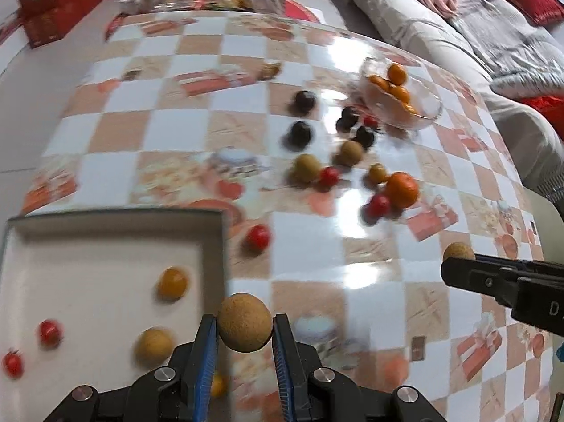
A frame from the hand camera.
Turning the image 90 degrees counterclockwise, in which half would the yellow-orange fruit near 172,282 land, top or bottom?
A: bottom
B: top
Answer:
A
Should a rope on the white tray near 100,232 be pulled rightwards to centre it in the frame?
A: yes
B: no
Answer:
A
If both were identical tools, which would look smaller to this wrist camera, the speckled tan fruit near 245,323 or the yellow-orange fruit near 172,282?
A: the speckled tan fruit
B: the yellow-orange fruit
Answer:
B
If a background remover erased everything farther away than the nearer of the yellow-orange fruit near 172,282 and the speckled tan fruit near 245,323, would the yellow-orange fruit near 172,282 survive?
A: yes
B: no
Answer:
B
